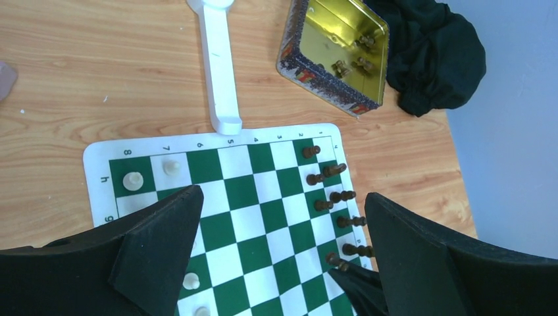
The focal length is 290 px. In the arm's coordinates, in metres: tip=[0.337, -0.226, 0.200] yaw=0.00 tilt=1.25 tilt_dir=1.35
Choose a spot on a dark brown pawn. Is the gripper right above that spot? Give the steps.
Dark brown pawn: at (331, 170)
Spot straight below the gripper: (189, 222)
Gap right in the picture: about 0.183 m
Gap up in the picture: about 0.082 m
Picture right, in the arm's axes = (cos(yaw), sin(yaw)) = (cos(0.00), sin(0.00)) = (1.000, 0.000)
Picture up, in the arm's axes = (-sin(yaw), cos(yaw)) = (0.000, 1.000)
Move = gap right * picture right + gap up * picture up = 0.183 * (1.000, 0.000) + 0.082 * (0.000, 1.000) = (0.183, 0.082) m
Target = tip + move = (0.337, -0.226) + (0.183, 0.082) = (0.520, -0.144) m
Distance to move = sqrt(0.183^2 + 0.082^2) = 0.201 m
Lined up (within 0.02 m)? 0.201 >= 0.02, so no
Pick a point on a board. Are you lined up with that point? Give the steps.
Board: at (266, 238)
Spot straight below the gripper: (189, 222)
Gap right in the picture: about 0.094 m
Gap up in the picture: about -0.013 m
Picture right, in the arm's axes = (cos(yaw), sin(yaw)) = (cos(0.00), sin(0.00)) = (1.000, 0.000)
Picture up, in the arm's axes = (-sin(yaw), cos(yaw)) = (0.000, 1.000)
Move = gap right * picture right + gap up * picture up = 0.094 * (1.000, 0.000) + (-0.013) * (0.000, 1.000) = (0.094, -0.013) m
Target = tip + move = (0.337, -0.226) + (0.094, -0.013) = (0.431, -0.239) m
Distance to move = sqrt(0.094^2 + (-0.013)^2) = 0.095 m
Lined up (within 0.02 m)? 0.095 >= 0.02, so no
